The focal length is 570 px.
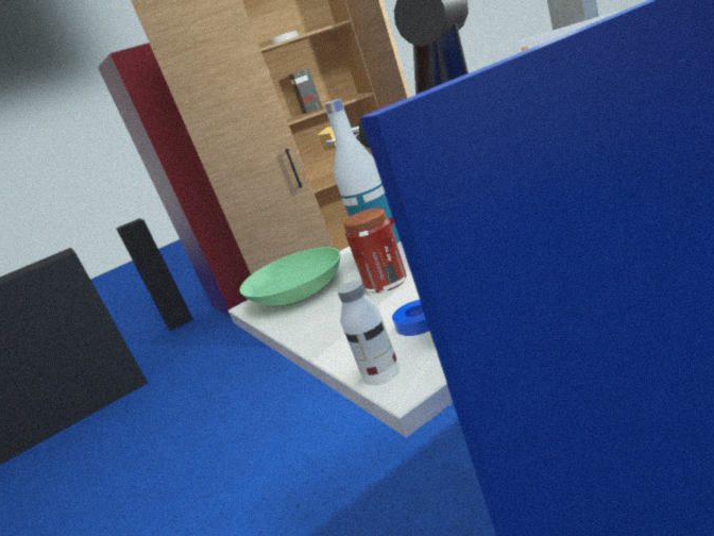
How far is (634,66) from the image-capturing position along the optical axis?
48.9 cm

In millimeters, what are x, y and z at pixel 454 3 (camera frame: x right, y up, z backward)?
(175, 476, -1010)

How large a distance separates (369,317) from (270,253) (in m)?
1.68

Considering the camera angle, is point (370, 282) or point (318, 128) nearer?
point (370, 282)

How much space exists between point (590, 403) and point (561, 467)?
0.07m

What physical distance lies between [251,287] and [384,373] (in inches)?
18.40

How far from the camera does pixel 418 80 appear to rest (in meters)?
1.08

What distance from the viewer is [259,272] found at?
1102 millimetres

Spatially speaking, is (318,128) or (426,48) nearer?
(426,48)

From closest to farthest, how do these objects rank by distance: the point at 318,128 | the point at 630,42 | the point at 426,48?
the point at 630,42 < the point at 426,48 < the point at 318,128

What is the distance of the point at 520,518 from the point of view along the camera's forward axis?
0.49 meters

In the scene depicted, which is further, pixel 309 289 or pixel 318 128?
pixel 318 128

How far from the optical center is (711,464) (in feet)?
2.20

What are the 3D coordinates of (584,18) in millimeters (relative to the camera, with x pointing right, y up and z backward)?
(1008, 1103, -2450)

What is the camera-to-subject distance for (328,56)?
2418 millimetres

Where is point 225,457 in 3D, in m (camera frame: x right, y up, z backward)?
(-0.420, -0.609, -1.839)

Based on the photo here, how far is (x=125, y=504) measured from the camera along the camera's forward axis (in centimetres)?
179.4

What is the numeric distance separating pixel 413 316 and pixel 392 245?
15.0 cm

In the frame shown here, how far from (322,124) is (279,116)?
1.449 ft

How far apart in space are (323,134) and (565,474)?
3.118 feet

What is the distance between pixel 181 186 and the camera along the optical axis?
269.8cm

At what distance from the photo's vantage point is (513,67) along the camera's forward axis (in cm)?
41.6

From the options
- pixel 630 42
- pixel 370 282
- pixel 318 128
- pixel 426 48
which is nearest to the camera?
pixel 630 42
